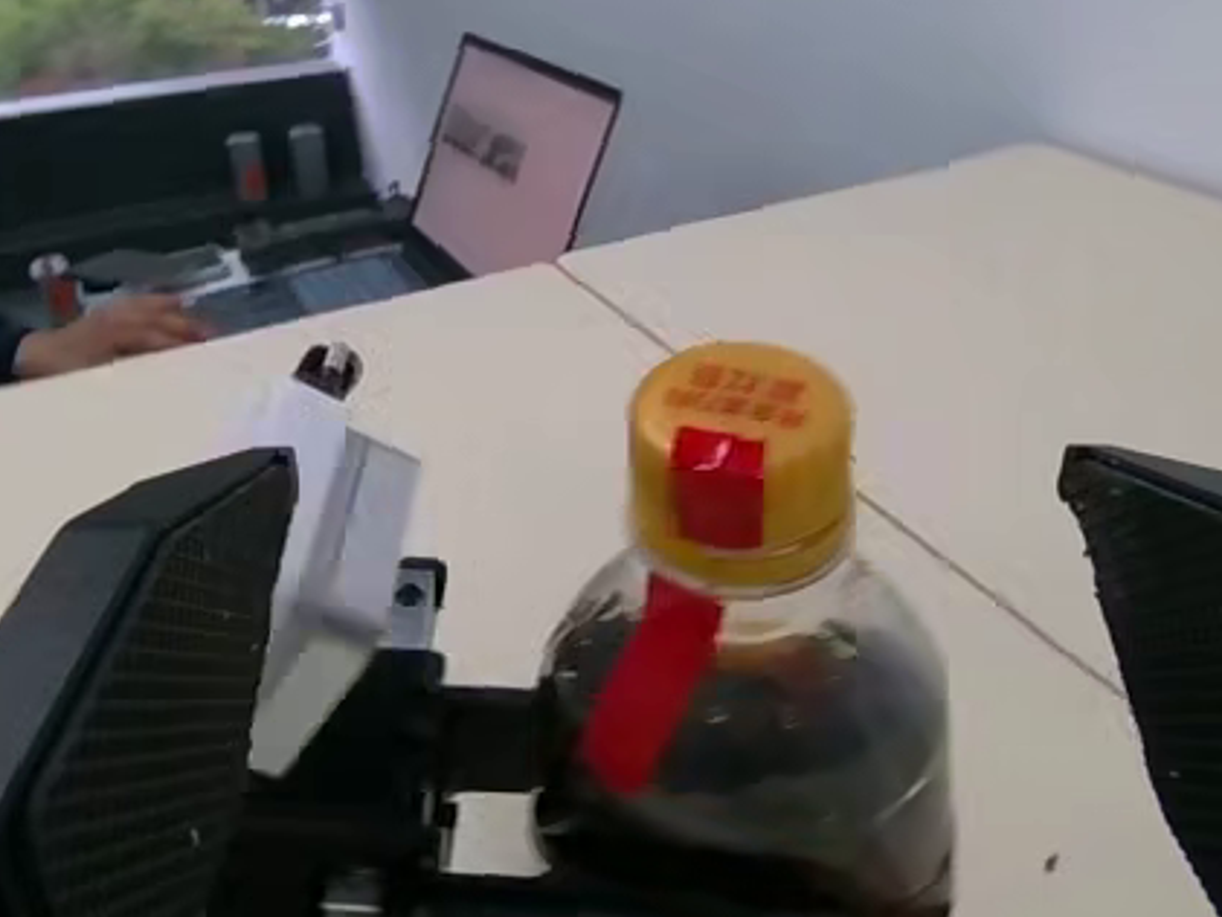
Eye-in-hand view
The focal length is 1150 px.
**distance the laptop and the red label strip
Round it.**
About 91 cm

**the red label strip how wide
Round it.**
About 1 cm

**What's the camera depth reading for the red label strip? Round it.**
About 16 cm

**distance camera the laptop
Round it.**
About 103 cm

